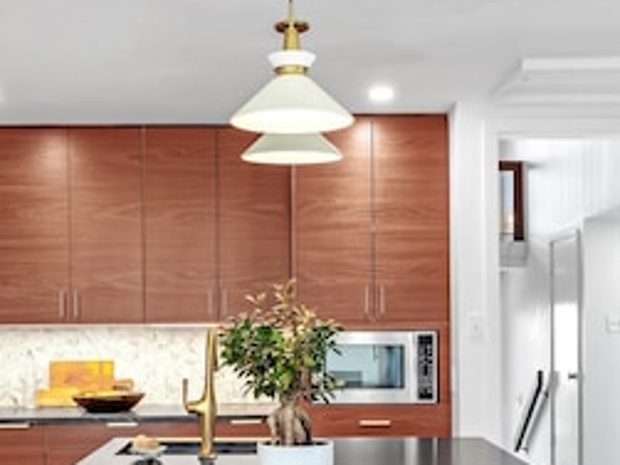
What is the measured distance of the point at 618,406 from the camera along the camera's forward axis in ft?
26.5

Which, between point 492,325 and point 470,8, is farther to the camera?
point 492,325

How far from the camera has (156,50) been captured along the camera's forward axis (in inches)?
170

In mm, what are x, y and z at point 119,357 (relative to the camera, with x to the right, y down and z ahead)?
(-1094, 718, 6132)

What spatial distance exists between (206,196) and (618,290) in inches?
134

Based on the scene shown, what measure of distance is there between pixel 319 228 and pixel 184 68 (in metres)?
1.38

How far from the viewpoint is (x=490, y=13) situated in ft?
12.6

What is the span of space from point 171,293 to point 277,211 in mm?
730

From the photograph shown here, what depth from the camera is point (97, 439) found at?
5.47m

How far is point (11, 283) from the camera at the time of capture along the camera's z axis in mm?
5837

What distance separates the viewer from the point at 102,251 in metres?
5.85

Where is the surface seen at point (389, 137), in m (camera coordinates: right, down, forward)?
(0.42, -0.50, 5.68)

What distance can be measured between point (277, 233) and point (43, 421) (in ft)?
5.19

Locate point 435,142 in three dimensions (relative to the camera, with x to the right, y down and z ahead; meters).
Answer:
(0.66, -0.47, 5.68)

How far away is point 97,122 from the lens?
5.86 metres

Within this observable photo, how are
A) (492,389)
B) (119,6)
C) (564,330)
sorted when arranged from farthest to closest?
1. (564,330)
2. (492,389)
3. (119,6)

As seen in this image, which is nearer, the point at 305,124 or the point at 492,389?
the point at 305,124

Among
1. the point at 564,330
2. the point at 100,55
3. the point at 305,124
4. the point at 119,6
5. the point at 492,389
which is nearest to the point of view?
the point at 305,124

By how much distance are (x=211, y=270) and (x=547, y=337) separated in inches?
166

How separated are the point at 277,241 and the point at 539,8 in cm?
242

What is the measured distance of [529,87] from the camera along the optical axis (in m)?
4.85

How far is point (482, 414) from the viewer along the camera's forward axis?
5.40 metres

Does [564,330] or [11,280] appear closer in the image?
[11,280]
